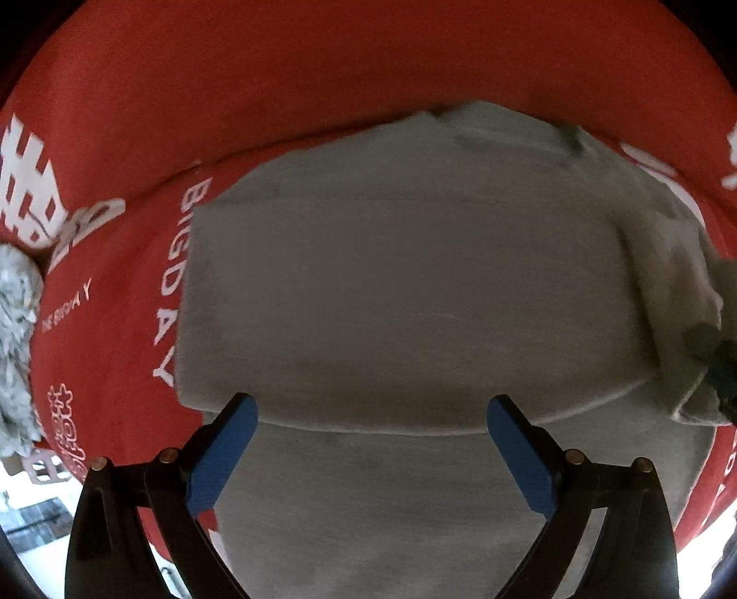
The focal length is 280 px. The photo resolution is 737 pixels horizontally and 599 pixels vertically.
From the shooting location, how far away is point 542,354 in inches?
5.21

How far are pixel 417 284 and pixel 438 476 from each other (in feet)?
0.347

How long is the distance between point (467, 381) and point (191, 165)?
0.909 ft

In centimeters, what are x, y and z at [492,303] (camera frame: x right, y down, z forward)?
(6.5, -0.5, 14.3)

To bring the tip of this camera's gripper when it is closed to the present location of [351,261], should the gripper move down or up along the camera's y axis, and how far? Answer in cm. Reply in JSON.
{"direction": "up", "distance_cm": 6.4}

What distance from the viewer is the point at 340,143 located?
0.182m

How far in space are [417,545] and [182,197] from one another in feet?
1.067

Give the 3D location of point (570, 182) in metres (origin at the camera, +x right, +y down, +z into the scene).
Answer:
(0.140, -0.091, 0.149)

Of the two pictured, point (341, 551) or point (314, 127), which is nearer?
point (341, 551)

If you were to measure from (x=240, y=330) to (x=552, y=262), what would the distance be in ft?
0.634

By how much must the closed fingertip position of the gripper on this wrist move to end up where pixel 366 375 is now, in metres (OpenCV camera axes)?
(-0.002, -0.002, 0.015)

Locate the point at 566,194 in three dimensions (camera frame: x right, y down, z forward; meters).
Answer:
(0.133, -0.080, 0.148)

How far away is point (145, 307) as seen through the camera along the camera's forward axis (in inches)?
7.61

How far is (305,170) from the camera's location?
181mm

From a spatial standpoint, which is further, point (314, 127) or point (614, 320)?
point (314, 127)

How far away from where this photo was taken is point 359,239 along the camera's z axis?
16.3 centimetres

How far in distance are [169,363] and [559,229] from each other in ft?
0.945

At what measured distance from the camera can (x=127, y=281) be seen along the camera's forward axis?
0.206 m

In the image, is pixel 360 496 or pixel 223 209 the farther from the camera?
pixel 223 209

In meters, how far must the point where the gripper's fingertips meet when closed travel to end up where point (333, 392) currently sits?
0.026

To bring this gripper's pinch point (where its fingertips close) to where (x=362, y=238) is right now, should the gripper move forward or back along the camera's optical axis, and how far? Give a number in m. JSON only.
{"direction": "forward", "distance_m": 0.033}

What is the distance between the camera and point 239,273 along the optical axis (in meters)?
0.173

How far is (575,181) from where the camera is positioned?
0.487 ft

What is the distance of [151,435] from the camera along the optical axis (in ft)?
0.547

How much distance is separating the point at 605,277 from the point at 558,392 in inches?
3.18
